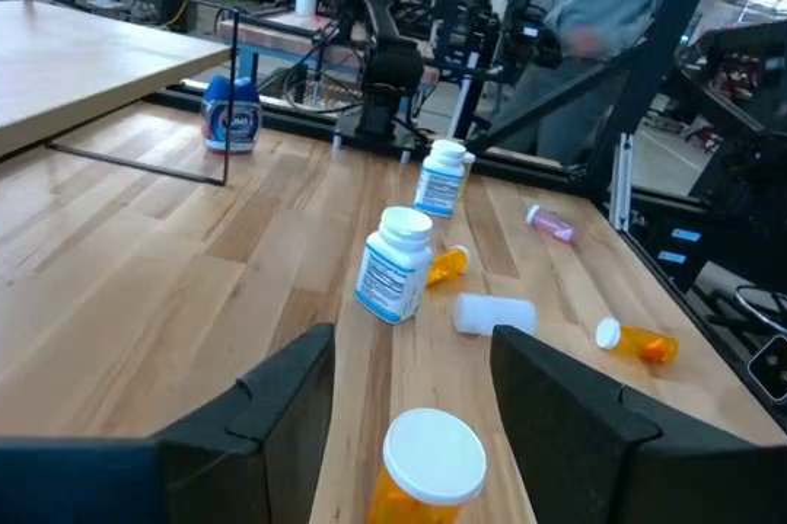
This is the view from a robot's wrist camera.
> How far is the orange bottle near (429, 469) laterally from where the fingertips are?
Lining my fingers up with the orange bottle near (429, 469) takes a sideways move of 0.010 m right.
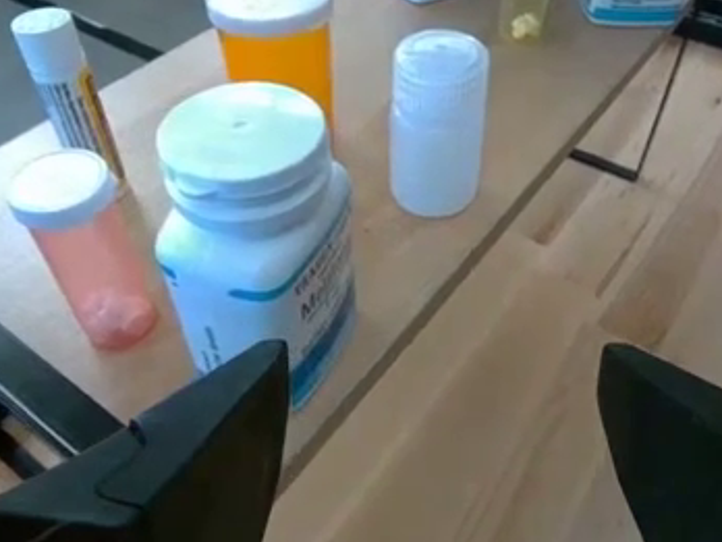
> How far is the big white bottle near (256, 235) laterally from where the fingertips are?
Lining my fingers up with the big white bottle near (256, 235) takes a sideways move of 0.042 m left.
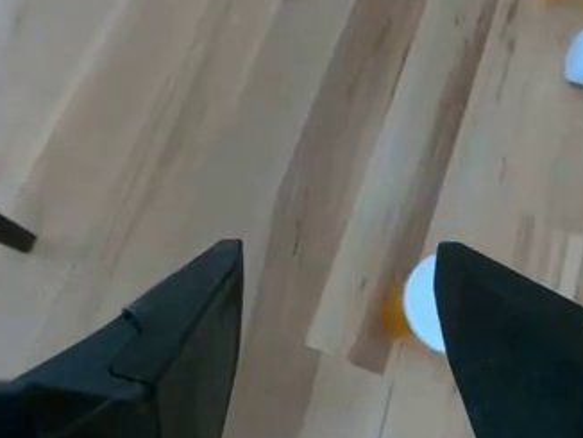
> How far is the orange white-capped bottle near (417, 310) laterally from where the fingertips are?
Lining my fingers up with the orange white-capped bottle near (417, 310) takes a sideways move of 0.042 m right.
